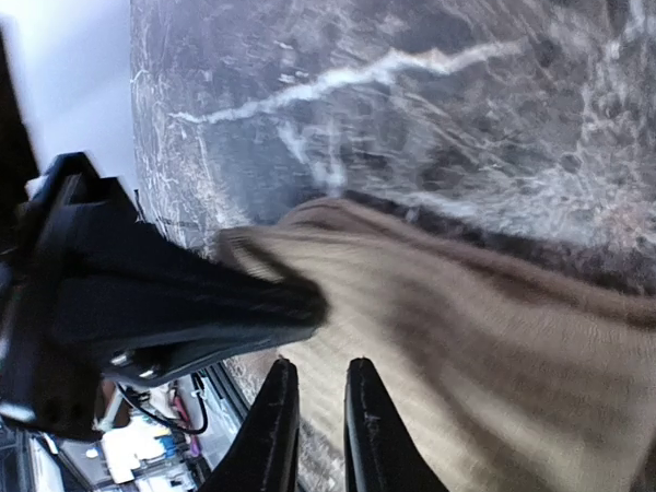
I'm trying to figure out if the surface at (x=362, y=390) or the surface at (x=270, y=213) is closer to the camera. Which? surface at (x=362, y=390)
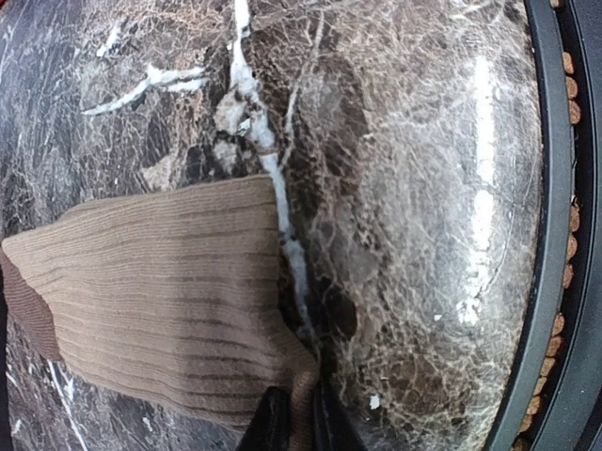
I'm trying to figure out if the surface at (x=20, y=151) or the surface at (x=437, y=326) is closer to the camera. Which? surface at (x=437, y=326)
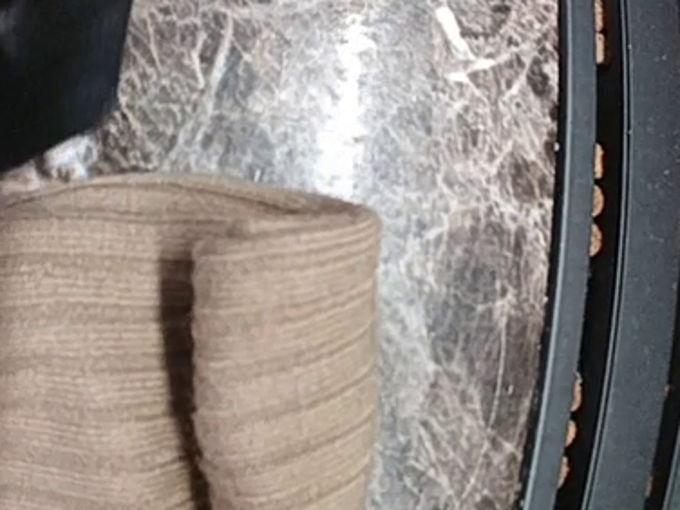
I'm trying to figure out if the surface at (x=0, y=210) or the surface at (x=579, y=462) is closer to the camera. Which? surface at (x=0, y=210)
